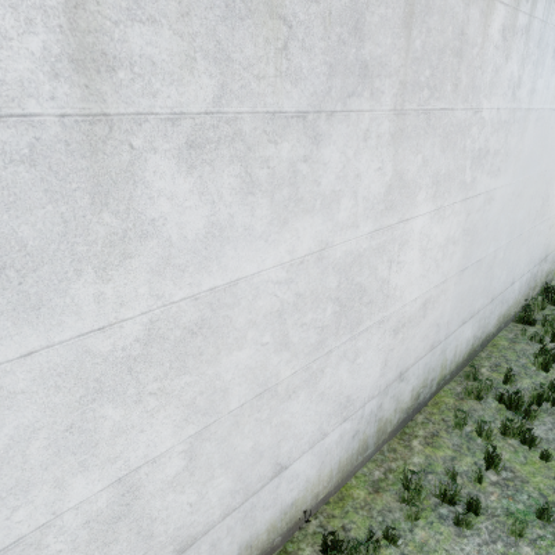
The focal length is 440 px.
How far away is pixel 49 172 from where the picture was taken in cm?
254

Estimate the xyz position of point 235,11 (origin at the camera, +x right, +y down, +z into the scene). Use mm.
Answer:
(-288, -1866, 3072)

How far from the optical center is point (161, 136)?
2.95 m

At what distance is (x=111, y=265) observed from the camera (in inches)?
117

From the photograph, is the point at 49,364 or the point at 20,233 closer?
the point at 20,233

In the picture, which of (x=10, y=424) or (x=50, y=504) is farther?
(x=50, y=504)

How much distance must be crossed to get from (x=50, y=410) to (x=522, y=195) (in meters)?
9.39

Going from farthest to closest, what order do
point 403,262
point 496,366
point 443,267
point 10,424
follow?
point 496,366 > point 443,267 > point 403,262 > point 10,424

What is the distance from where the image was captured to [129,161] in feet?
9.35

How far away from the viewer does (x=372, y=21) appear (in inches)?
163

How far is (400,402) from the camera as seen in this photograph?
741 centimetres

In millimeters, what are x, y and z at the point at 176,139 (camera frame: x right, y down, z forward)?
(-689, -952, 3038)

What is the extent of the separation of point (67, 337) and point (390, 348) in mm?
4765

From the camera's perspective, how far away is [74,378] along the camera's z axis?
303 centimetres

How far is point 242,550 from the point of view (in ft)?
17.0

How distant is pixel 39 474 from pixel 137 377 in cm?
85

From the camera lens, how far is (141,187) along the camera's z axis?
2964mm

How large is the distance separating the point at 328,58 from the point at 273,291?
7.07ft

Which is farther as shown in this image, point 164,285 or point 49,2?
point 164,285

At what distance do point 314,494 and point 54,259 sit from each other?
4928mm

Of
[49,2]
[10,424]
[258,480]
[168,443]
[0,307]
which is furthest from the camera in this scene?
[258,480]

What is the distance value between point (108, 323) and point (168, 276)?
1.73 ft

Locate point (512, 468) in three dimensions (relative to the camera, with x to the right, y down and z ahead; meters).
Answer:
(3.75, 3.03, 7.00)
